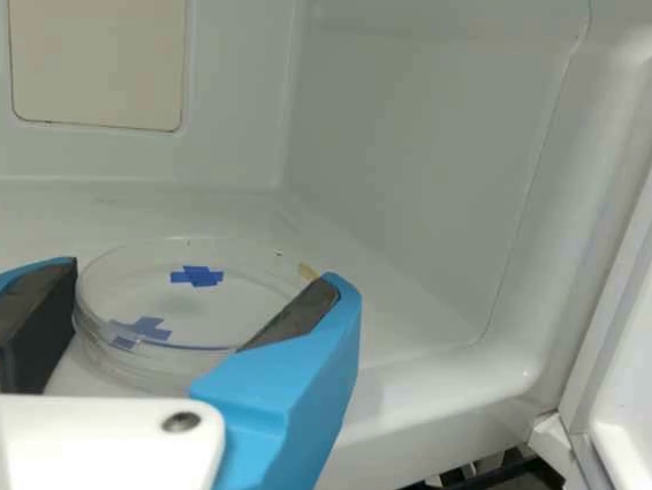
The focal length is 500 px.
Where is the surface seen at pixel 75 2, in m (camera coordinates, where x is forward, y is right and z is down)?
(0.322, -0.157, -0.152)

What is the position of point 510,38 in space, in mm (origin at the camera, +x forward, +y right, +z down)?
(213, 79, -88)

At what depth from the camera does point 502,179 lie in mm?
219

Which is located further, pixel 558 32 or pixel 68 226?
pixel 68 226

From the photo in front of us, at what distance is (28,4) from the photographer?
1.029 ft

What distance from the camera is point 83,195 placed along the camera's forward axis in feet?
1.133

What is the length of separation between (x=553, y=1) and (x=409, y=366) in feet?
0.513

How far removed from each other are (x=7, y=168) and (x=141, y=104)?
0.096 meters

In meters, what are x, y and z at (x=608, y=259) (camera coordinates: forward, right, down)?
(0.188, 0.107, 0.006)

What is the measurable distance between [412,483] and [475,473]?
0.105 feet

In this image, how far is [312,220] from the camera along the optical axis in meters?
0.361

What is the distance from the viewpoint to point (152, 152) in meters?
0.377

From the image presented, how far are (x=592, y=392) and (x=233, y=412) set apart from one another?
15.9 centimetres

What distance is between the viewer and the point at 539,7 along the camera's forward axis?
7.87 inches

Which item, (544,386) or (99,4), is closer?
(544,386)

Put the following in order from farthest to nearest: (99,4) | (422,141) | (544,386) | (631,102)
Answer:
(99,4), (422,141), (544,386), (631,102)

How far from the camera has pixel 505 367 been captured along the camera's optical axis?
0.700 ft

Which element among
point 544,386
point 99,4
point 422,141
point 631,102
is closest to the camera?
point 631,102

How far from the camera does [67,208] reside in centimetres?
32.3

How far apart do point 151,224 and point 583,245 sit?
24.6cm

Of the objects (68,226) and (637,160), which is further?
(68,226)

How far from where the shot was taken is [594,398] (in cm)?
17.9

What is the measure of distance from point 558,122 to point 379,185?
123 mm
